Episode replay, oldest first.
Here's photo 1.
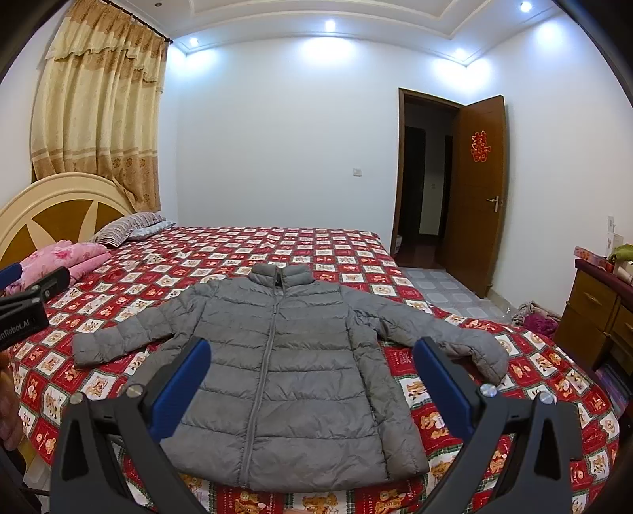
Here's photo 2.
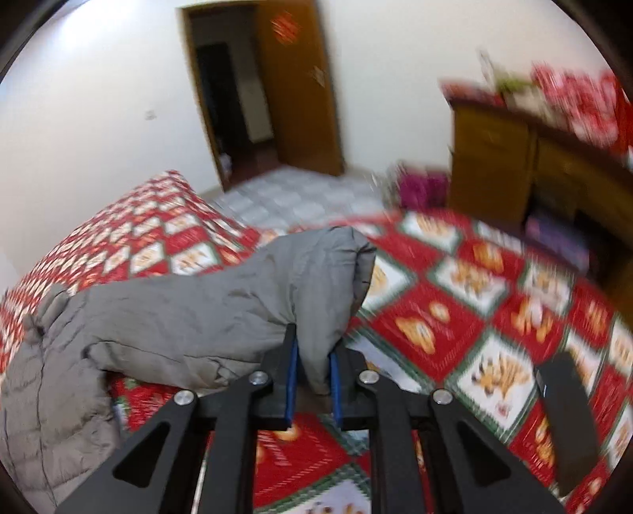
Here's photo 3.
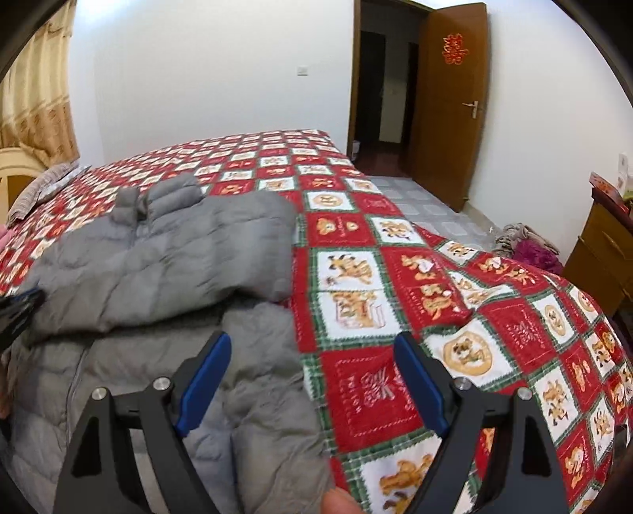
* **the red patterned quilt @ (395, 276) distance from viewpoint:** 0.280 m
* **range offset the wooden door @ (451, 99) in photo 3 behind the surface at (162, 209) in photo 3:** 1.109 m
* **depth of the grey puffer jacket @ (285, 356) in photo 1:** 0.441 m
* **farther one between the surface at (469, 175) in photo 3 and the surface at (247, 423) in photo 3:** The surface at (469, 175) in photo 3
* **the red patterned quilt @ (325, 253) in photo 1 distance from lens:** 1.127 m
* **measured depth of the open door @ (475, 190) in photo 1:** 2.023 m
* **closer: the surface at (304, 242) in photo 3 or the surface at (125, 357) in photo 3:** The surface at (125, 357) in photo 3
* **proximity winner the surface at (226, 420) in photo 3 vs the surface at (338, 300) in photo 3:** The surface at (226, 420) in photo 3
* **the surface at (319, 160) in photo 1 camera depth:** 2.344 m
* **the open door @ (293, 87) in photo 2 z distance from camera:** 1.772 m
